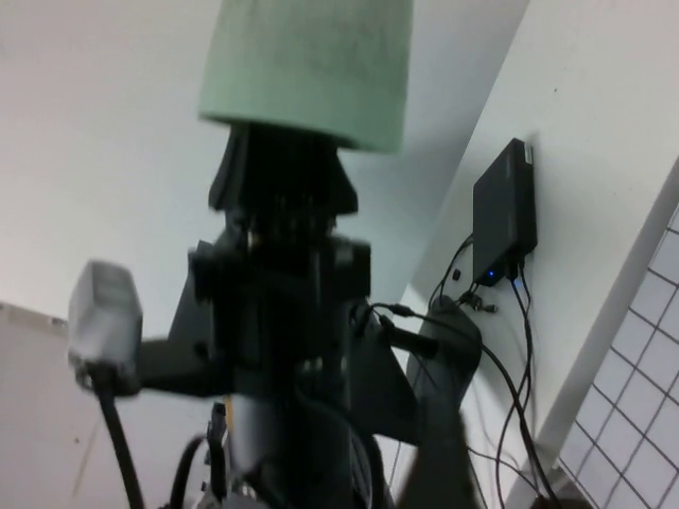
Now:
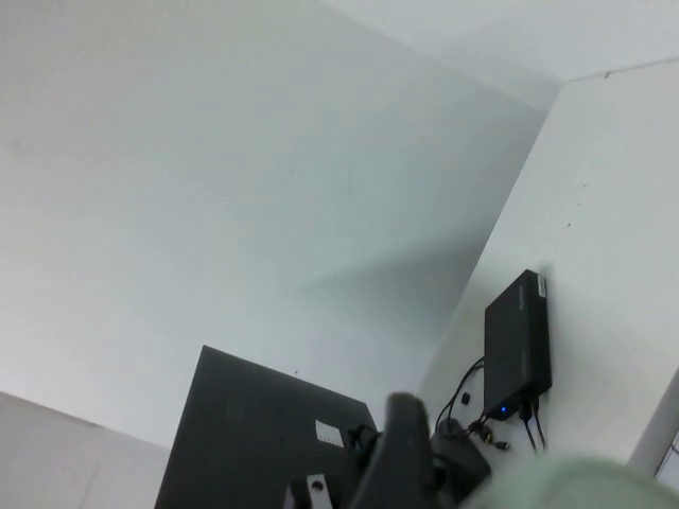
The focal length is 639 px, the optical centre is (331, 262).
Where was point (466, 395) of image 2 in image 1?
[456, 271]
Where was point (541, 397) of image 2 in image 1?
[527, 257]
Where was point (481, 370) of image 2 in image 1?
[470, 246]
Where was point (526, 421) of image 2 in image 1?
[513, 280]
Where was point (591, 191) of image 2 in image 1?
[578, 53]
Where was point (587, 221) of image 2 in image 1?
[573, 83]
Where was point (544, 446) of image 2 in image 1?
[530, 302]
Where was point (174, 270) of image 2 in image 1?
[165, 170]
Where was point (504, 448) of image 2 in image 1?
[493, 310]
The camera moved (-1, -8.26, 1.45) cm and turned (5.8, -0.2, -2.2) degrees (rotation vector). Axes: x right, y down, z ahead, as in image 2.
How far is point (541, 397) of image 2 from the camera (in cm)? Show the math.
In image 1: (527, 257)
Lens distortion: small
Corrected for the turn = (527, 257) rotated by (-5.8, 0.2, 2.2) degrees = (529, 330)
Disparity in y = 330 − 397 = -67 px
Pixels from centre = 330 − 262 = 68 px
Depth = (focal length × move down − pixels from centre × move ahead) / disparity = (639 × (-8.26) − 68 × 1.45) / (-67) = (-5278.14 − 98.6) / (-67) = -5376.74 / (-67) = 80.2 cm
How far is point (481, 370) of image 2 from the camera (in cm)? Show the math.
In image 1: (470, 246)
Lens distortion: small
Corrected for the turn = (470, 246) rotated by (-5.8, 0.2, 2.2) degrees = (472, 316)
Disparity in y = 316 − 370 = -54 px
Pixels from centre = 316 − 262 = 54 px
Depth = (focal length × move down − pixels from centre × move ahead) / disparity = (639 × (-8.26) − 54 × 1.45) / (-54) = (-5278.14 − 78.3) / (-54) = -5356.44 / (-54) = 99.2 cm
